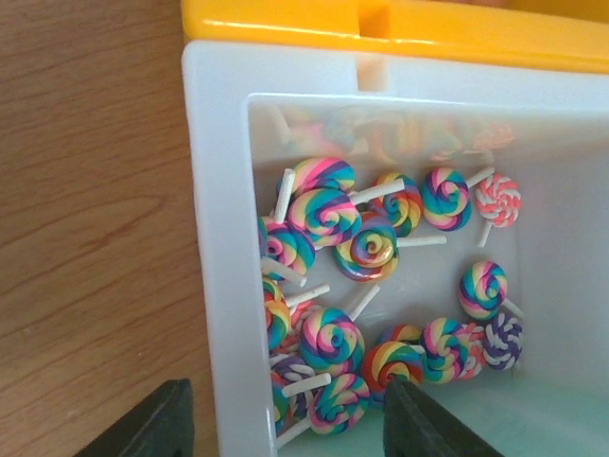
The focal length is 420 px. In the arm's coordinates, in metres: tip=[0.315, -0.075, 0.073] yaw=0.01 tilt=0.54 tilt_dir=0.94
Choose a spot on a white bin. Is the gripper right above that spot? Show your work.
White bin: pixel (557, 414)
Spot straight below the gripper: (238, 352)
Error right in the image ≈ 0.114 m
Error up in the image ≈ -0.025 m
Image right, in the arm's axes = (cos(yaw), sin(yaw)) = (cos(0.01), sin(0.01)) = (1.000, 0.010)
Image up, in the arm's axes = (-sin(yaw), cos(yaw)) = (-0.010, 1.000)
Move = error right × image right + error up × image up = 0.114 × (1.000, 0.010) + (-0.025) × (-0.010, 1.000) = (0.114, -0.024) m
Target = tip + move = (0.315, -0.075) + (0.114, -0.024) = (0.429, -0.099) m
Length of the move = √(0.114² + (-0.024)²) = 0.116 m
Lined up (within 0.02 m)? 0.116 ≥ 0.02, so no
